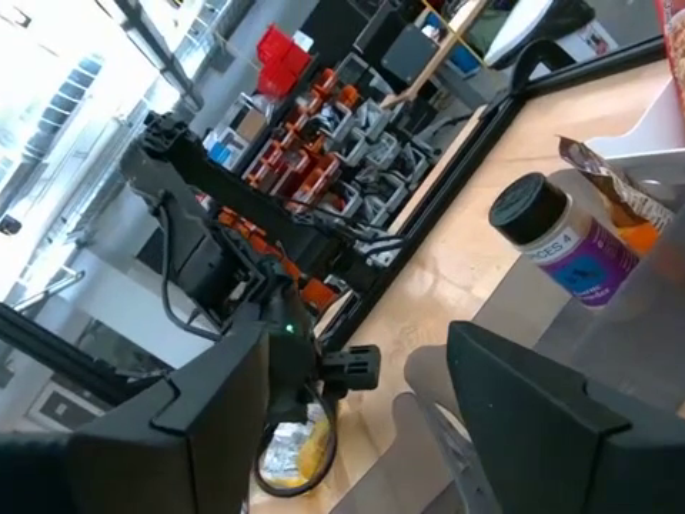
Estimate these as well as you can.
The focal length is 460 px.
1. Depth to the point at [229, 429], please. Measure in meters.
0.072 m
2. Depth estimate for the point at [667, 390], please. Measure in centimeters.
26.2 cm
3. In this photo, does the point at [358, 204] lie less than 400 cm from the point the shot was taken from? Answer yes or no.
Yes
